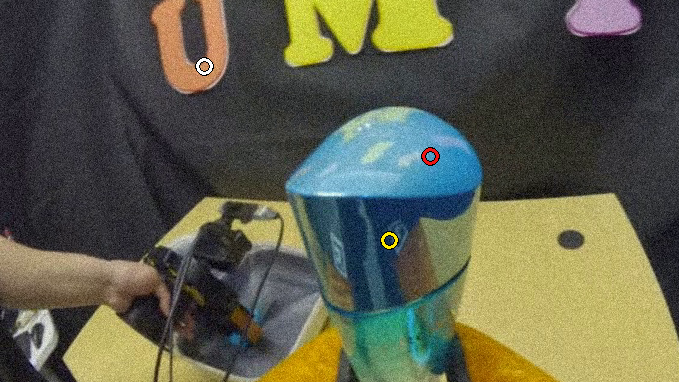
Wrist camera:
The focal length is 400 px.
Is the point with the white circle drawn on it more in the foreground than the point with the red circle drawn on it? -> no
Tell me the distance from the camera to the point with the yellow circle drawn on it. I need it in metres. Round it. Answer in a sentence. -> The range from the camera to the point with the yellow circle drawn on it is 0.07 metres.
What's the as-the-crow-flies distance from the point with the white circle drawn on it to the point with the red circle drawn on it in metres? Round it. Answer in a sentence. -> The estimated distance from the point with the red circle drawn on it to the point with the white circle drawn on it is 0.98 metres.
